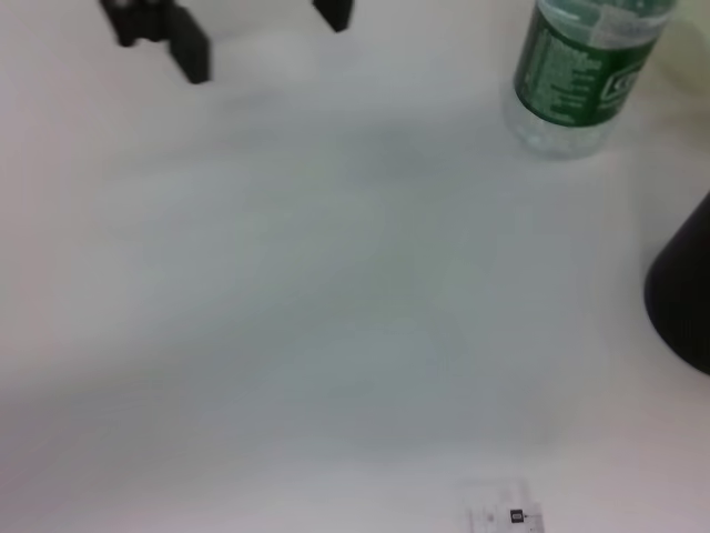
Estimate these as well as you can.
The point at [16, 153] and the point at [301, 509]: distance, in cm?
24.1 centimeters
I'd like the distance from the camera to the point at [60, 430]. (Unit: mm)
288 millimeters
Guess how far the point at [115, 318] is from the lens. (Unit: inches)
12.3 inches
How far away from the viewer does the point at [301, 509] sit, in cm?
27.2 centimeters
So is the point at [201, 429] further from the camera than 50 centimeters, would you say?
no
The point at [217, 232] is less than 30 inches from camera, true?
yes
